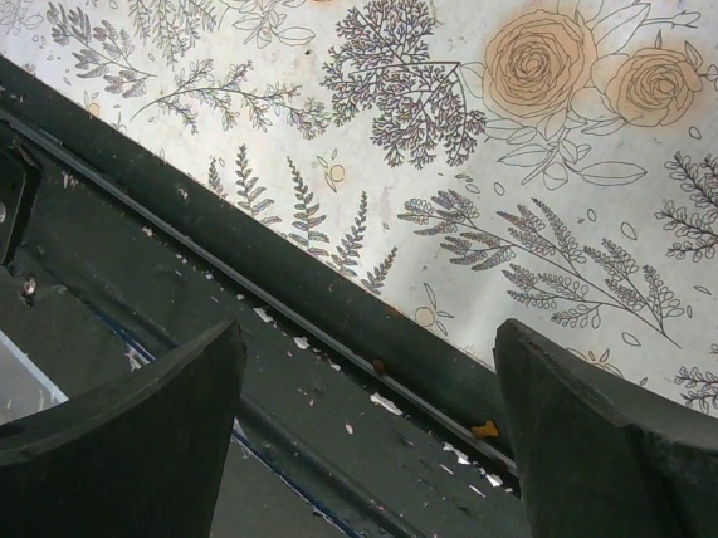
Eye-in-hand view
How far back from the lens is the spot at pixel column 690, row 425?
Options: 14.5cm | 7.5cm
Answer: 7.5cm
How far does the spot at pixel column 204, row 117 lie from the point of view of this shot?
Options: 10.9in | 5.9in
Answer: 10.9in
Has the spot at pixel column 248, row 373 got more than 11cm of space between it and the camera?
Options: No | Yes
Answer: Yes
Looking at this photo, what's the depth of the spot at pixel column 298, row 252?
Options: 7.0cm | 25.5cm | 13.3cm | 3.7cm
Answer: 25.5cm
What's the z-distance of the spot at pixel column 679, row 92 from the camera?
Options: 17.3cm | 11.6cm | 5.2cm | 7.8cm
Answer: 17.3cm
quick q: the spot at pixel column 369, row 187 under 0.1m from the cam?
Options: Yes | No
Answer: No
